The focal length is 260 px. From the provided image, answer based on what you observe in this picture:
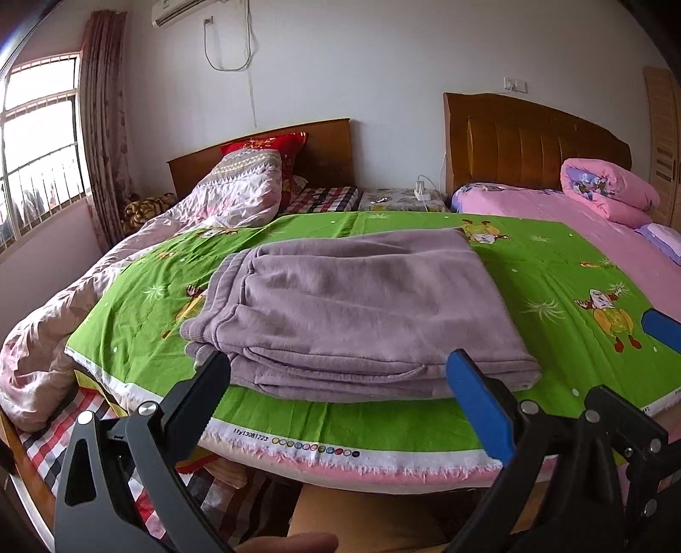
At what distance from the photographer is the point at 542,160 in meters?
1.215

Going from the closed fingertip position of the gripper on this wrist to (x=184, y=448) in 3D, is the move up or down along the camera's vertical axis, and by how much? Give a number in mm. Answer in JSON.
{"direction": "down", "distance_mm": 19}

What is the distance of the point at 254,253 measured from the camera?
335mm

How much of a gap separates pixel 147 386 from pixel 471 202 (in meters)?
1.381

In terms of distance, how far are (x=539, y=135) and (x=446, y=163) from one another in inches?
29.14

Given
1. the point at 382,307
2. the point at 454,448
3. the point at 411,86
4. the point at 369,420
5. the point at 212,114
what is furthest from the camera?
the point at 212,114

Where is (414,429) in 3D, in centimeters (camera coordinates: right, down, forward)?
(6.1, 12.2, 18.5)

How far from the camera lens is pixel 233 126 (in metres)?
1.604

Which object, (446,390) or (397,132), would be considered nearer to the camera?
(446,390)

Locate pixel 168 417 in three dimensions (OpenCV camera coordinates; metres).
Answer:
(-0.052, 0.042, 0.059)

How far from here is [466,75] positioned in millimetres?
1177

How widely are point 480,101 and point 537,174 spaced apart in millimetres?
599

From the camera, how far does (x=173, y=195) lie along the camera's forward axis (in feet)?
6.286

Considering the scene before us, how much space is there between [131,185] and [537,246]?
287.1cm

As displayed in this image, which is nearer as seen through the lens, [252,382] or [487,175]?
[252,382]

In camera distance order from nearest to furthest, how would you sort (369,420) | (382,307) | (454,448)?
(454,448) → (369,420) → (382,307)

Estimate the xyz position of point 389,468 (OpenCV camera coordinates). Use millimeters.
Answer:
(37, 141, 157)

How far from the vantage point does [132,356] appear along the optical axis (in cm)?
27.0

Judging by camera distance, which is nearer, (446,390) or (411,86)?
(446,390)

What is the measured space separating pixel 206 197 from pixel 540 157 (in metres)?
2.142

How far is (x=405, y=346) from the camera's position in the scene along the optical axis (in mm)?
197

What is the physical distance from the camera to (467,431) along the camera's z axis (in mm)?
172

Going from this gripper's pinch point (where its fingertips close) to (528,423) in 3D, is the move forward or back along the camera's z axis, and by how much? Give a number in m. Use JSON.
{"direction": "back", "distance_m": 0.077}

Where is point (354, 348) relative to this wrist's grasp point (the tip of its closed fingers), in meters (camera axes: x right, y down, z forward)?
(0.012, 0.019, 0.074)

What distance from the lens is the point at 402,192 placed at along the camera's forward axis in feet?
5.147

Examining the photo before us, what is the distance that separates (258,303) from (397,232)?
233mm

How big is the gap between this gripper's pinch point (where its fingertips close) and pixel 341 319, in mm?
102
